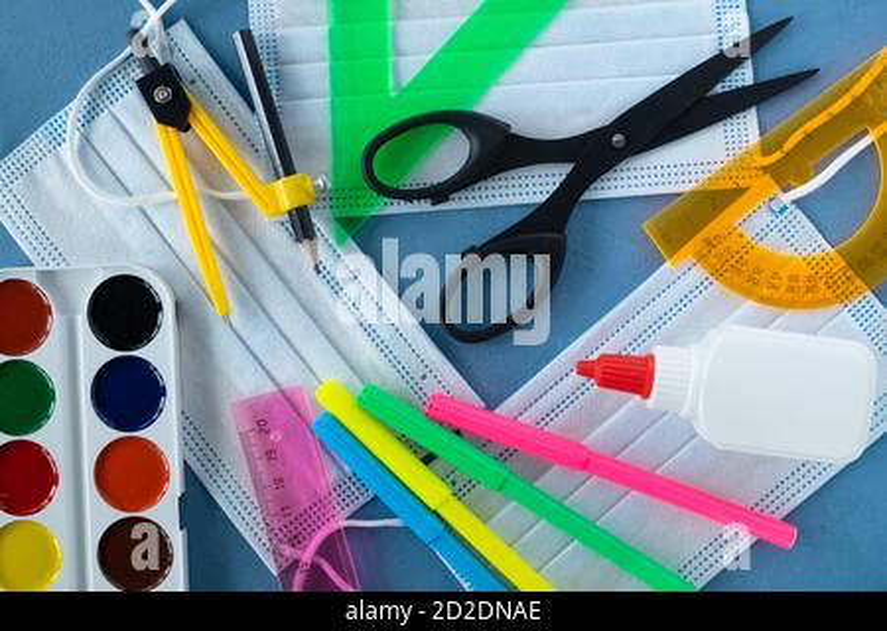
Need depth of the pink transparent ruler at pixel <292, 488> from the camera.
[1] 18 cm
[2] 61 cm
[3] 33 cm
[2]
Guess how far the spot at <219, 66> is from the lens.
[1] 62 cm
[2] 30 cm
[1]
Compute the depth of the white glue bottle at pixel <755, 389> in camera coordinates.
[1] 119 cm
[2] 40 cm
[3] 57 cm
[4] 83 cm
[3]
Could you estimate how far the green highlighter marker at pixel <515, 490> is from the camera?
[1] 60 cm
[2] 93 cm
[1]
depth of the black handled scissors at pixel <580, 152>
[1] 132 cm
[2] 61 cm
[2]
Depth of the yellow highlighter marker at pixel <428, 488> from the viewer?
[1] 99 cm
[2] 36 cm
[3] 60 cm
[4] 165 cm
[3]
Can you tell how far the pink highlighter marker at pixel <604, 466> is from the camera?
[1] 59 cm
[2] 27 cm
[1]
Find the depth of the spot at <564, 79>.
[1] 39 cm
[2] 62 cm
[2]
